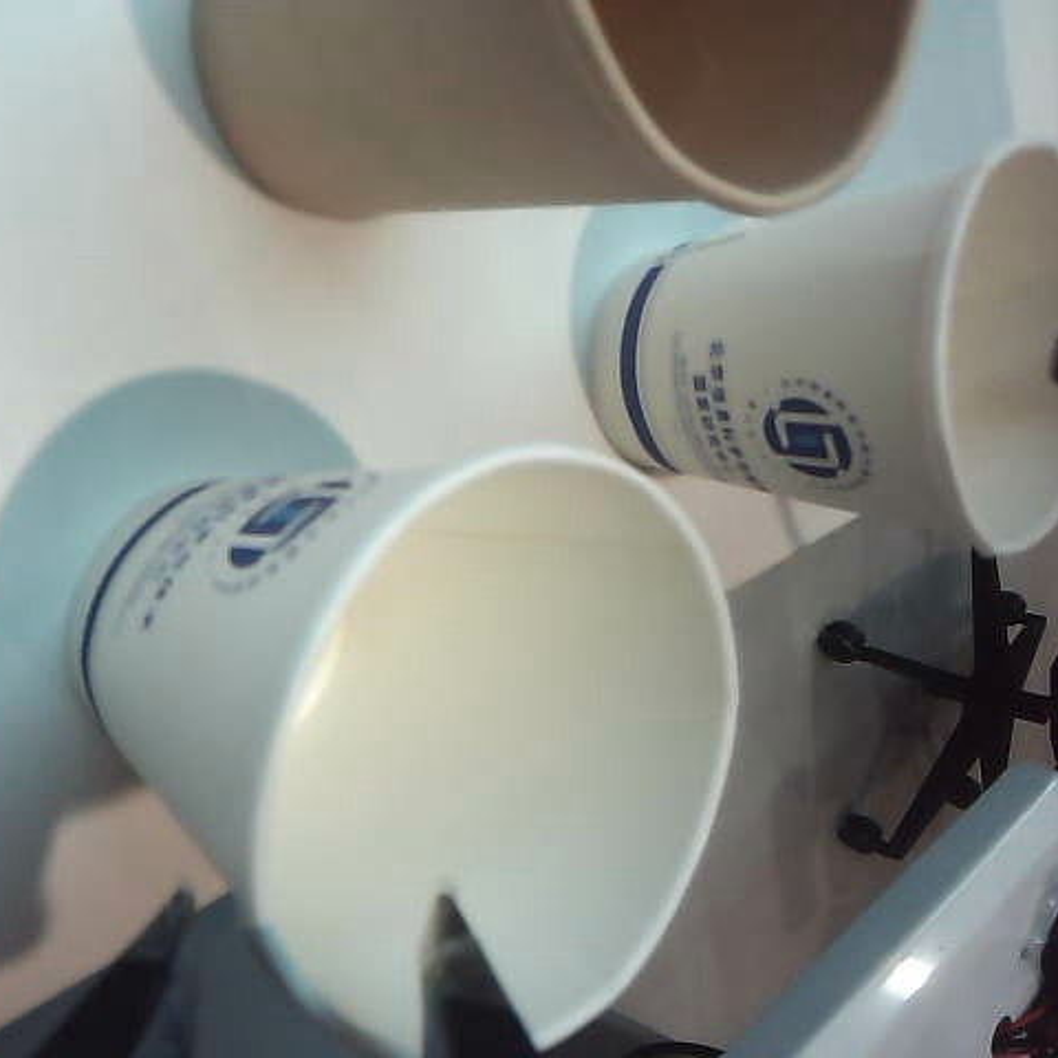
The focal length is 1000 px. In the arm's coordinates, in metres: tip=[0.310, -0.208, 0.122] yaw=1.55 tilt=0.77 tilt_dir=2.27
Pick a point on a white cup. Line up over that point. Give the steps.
White cup: at (840, 353)
Going straight down, the gripper lands at: (228, 872)
Gap right in the picture ~ 0.118 m
Gap up in the picture ~ 0.068 m
Picture right, in the arm's axes = (cos(yaw), sin(yaw)) = (cos(1.55), sin(1.55)) = (0.021, 1.000)
Picture up, in the arm's axes = (-sin(yaw), cos(yaw)) = (-1.000, 0.021)
Move = gap right * picture right + gap up * picture up = 0.118 * (0.021, 1.000) + 0.068 * (-1.000, 0.021) = (-0.066, 0.119) m
Goal = tip + move = (0.310, -0.208) + (-0.066, 0.119) = (0.244, -0.089) m
Length of the move = sqrt((-0.066)**2 + 0.119**2) = 0.136 m
Lined up before moving (within 0.02 m)? 0.136 >= 0.02, so no
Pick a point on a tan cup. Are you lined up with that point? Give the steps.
Tan cup: at (360, 109)
Going straight down, the gripper lands at: (228, 872)
Gap right in the picture ~ 0.028 m
Gap up in the picture ~ 0.096 m
Picture right, in the arm's axes = (cos(yaw), sin(yaw)) = (cos(1.55), sin(1.55)) = (0.021, 1.000)
Picture up, in the arm's axes = (-sin(yaw), cos(yaw)) = (-1.000, 0.021)
Move = gap right * picture right + gap up * picture up = 0.028 * (0.021, 1.000) + 0.096 * (-1.000, 0.021) = (-0.095, 0.030) m
Goal = tip + move = (0.310, -0.208) + (-0.095, 0.030) = (0.215, -0.178) m
Length of the move = sqrt((-0.095)**2 + 0.030**2) = 0.100 m
Lined up (within 0.02 m)? 0.100 >= 0.02, so no
